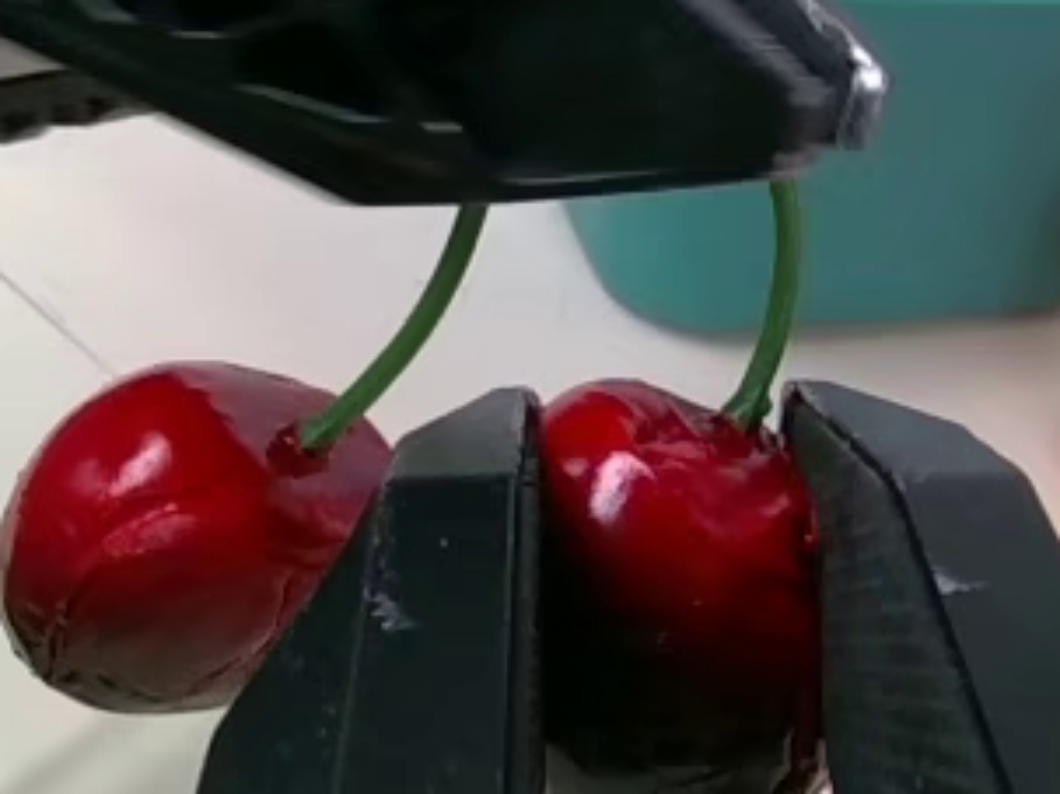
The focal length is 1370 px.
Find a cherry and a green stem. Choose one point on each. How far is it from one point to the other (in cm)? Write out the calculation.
Cherry: pixel (176, 526), depth ≈ 9.1 cm
Green stem: pixel (341, 407), depth ≈ 9.8 cm
Offset across the image ≈ 1.2 cm
Depth offset = 9.8 - 9.1 = 0.7 cm
Total distance = sqrt(offset across the image^2 + depth offset^2) = sqrt(1.2^2 + 0.7^2) = 1.4 cm
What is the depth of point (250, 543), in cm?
9.3
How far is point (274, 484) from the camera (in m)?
0.094
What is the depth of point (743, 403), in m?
0.105
